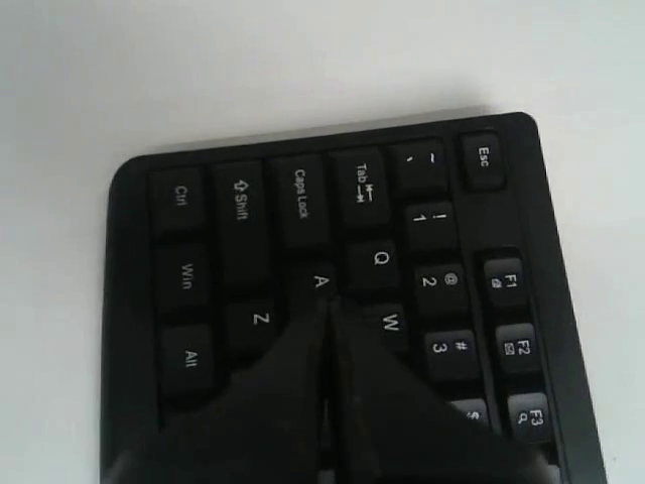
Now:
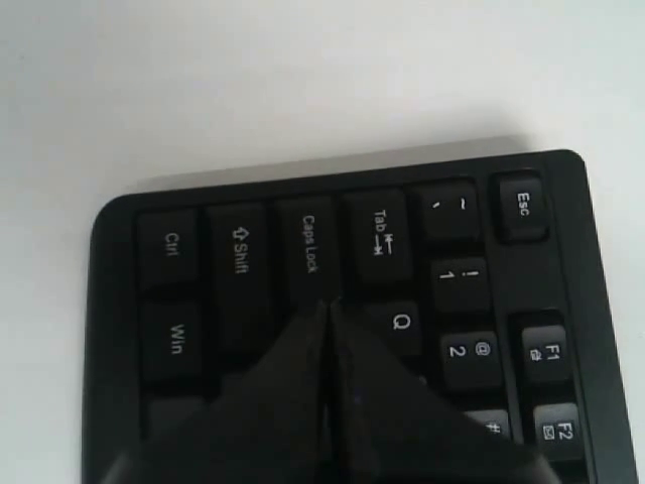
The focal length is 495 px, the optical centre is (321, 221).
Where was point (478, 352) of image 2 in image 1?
[447, 282]
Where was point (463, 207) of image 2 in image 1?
[432, 160]
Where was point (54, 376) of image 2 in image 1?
[76, 318]
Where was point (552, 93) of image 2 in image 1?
[511, 68]
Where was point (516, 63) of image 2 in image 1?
[479, 43]
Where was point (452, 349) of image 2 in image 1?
[424, 279]
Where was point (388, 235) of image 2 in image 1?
[369, 185]
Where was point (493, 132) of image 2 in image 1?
[460, 103]
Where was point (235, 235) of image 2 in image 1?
[236, 187]
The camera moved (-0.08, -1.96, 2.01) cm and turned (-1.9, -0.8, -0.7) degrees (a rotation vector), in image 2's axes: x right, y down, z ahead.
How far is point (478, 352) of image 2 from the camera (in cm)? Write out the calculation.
Match in image 1: (447, 282)
Lens distortion: small
Without the rotation = (447, 282) rotated by (1.9, 0.8, 0.7) degrees = (453, 267)
Disparity in y = 267 - 352 = -85 px
Pixels from centre = 267 - 221 = 46 px
Depth = (focal length * move down - pixels from centre * move ahead) / disparity = (495 * (-1.96) - 46 * 2.01) / (-85) = (-970.2 - 92.46) / (-85) = -1062.66 / (-85) = 12.5 cm
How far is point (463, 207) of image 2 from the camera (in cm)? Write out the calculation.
Match in image 1: (432, 160)
Lens distortion: small
Without the rotation = (432, 160) rotated by (1.9, 0.8, 0.7) degrees = (441, 144)
Disparity in y = 144 - 207 = -63 px
Pixels from centre = 144 - 221 = -77 px
Depth = (focal length * move down - pixels from centre * move ahead) / disparity = (495 * (-1.96) - (-77) * 2.01) / (-63) = (-970.2 - (-154.77)) / (-63) = -815.43 / (-63) = 12.9 cm
